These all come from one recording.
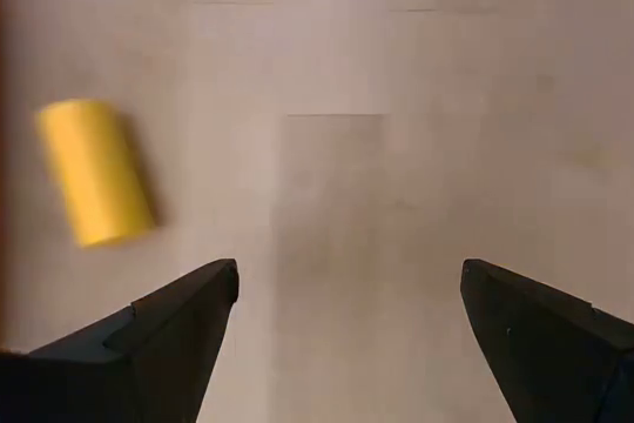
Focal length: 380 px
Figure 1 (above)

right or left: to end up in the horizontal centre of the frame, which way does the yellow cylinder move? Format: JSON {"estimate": "right"}
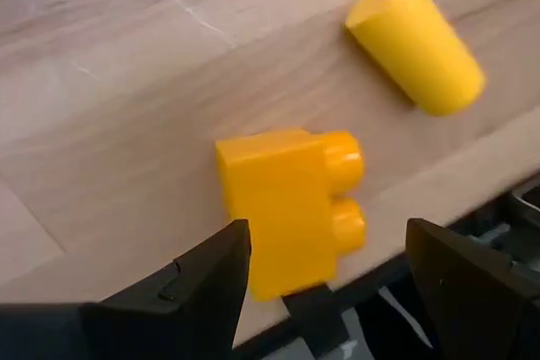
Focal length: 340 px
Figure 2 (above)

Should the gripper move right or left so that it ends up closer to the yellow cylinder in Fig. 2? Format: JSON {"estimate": "right"}
